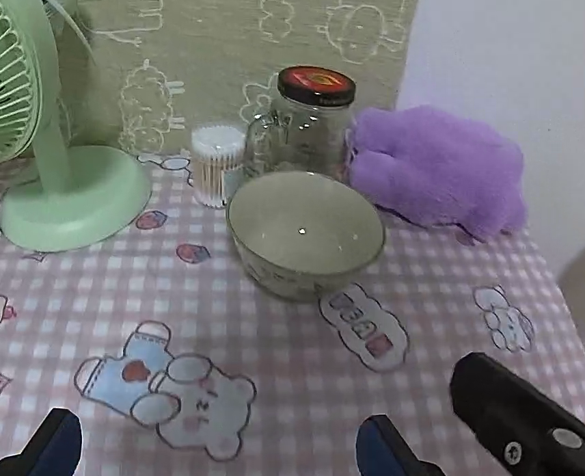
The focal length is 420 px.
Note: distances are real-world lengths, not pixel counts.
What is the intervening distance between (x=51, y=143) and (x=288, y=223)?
24.3 centimetres

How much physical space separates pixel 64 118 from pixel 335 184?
33.5 centimetres

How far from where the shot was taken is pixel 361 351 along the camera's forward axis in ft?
1.074

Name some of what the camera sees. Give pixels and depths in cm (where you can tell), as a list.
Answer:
- purple plush [441, 166]: 42.4 cm
- cotton swab tub [215, 163]: 39.4 cm
- grey-green bowl [306, 233]: 37.2 cm
- glass jar [304, 126]
- table [280, 440]: 26.4 cm

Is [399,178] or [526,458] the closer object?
[526,458]

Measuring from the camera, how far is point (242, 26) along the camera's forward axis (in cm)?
40.3

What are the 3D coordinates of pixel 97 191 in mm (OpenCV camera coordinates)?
(-197, -53, 398)

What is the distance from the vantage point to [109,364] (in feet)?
0.933

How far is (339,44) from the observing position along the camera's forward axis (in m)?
0.422

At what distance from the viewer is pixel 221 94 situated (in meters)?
0.456

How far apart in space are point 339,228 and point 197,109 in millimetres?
227

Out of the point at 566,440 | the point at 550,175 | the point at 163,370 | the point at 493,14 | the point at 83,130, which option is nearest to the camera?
the point at 566,440

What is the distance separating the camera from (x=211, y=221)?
41.5cm

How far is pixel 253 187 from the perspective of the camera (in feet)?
1.170

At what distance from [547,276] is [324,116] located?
1.053 ft

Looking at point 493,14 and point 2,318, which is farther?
point 493,14

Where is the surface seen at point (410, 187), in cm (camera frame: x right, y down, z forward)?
(12.5, -5.5, 43.1)

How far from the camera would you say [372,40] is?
0.419m
